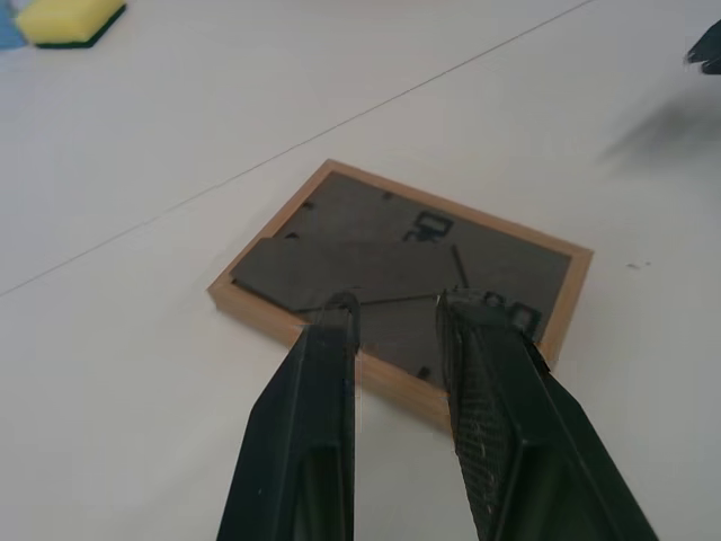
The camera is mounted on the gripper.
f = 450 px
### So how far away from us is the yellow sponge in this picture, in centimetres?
About 42.4 cm

